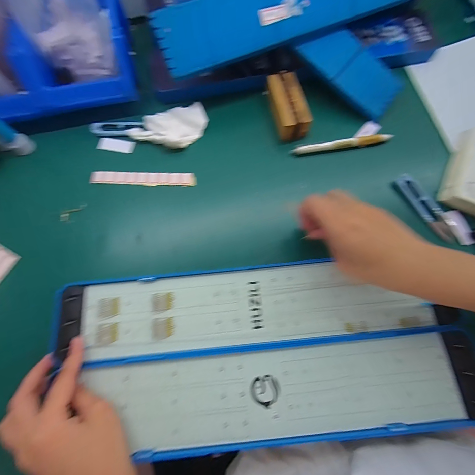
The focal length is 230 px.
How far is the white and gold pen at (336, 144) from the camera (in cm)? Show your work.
Opposite edges: (290, 151), (394, 136)
Real size across the view ≈ 14.7 cm
Size in pixels = sqrt((394 - 290)^2 + (151 - 136)^2) = 105 px
Distance from the camera = focal length * real size / size in pixels = 230 * 14.7 / 105 = 32.2 cm
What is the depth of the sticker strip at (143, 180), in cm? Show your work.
Opposite edges: (89, 178), (196, 180)
Real size across the view ≈ 14.6 cm
Size in pixels = sqrt((196 - 89)^2 + (180 - 178)^2) = 107 px
Distance from the camera = focal length * real size / size in pixels = 230 * 14.6 / 107 = 31.4 cm
